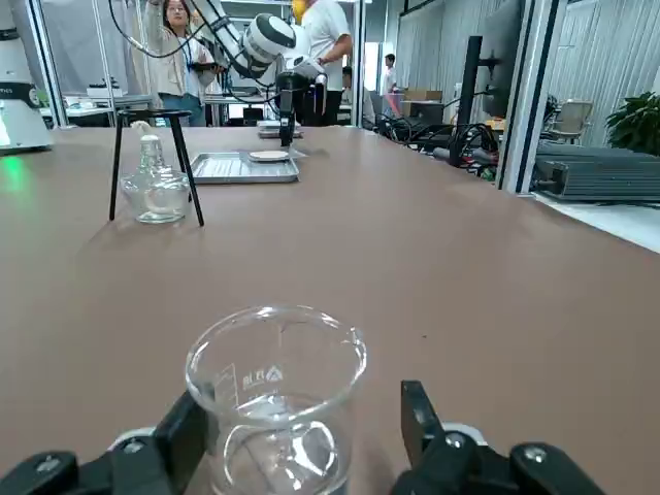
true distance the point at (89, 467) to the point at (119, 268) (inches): 11
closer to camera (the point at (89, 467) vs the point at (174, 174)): point at (89, 467)
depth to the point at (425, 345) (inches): 10
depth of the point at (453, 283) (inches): 14
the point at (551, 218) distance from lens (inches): 21
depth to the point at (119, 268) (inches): 14
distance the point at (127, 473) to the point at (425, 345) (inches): 8
